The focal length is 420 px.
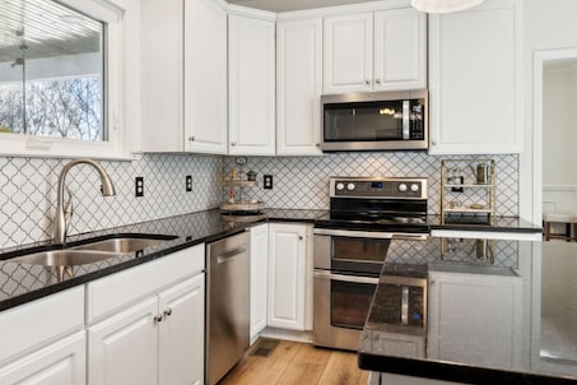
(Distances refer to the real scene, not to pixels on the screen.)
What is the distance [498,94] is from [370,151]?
35.8 inches

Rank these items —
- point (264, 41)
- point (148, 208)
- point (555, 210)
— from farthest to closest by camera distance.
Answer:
1. point (555, 210)
2. point (264, 41)
3. point (148, 208)

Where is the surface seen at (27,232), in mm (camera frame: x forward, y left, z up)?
(1850, 1151, -175)

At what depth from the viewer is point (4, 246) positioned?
175 centimetres

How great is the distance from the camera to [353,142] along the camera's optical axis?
120 inches

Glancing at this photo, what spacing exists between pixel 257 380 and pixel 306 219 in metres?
1.06

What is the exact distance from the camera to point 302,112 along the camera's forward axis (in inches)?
126

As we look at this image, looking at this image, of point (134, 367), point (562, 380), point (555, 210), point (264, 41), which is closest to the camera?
point (562, 380)

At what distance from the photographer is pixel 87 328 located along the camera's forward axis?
4.73ft

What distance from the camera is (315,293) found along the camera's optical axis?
3.00 metres

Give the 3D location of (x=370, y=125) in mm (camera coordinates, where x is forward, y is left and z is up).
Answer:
(3018, -576, 479)

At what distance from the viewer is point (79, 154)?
2.12 metres

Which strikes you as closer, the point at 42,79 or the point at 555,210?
the point at 42,79

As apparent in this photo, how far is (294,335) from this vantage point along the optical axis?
3.16 m

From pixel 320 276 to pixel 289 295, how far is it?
287 millimetres

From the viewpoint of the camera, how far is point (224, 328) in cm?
244

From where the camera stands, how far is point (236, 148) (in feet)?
10.1

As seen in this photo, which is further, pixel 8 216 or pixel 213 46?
pixel 213 46

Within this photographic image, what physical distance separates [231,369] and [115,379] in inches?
44.1

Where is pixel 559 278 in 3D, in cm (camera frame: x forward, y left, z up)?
(122, -75, -24)

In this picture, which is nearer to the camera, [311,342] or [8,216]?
[8,216]

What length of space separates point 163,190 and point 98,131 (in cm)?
63

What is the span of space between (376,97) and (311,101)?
49 centimetres
